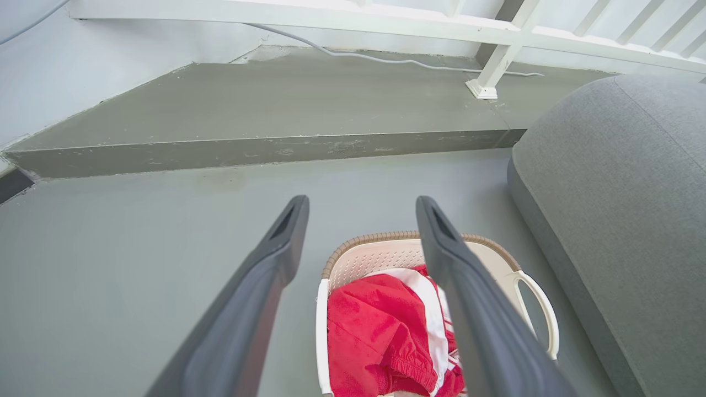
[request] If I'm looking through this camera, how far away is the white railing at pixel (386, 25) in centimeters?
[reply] 54.4 centimeters.
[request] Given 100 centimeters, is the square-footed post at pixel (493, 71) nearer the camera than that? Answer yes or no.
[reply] Yes.
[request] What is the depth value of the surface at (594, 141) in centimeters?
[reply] 42.0 centimeters.
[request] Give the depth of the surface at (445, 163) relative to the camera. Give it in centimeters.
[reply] 69.6 centimeters.
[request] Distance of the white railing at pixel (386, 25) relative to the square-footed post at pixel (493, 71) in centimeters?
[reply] 37.0 centimeters.
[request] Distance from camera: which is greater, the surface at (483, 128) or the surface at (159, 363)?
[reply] The surface at (483, 128).
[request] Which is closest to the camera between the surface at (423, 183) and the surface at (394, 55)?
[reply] The surface at (423, 183).
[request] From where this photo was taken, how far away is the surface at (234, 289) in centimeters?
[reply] 6.9 centimeters.
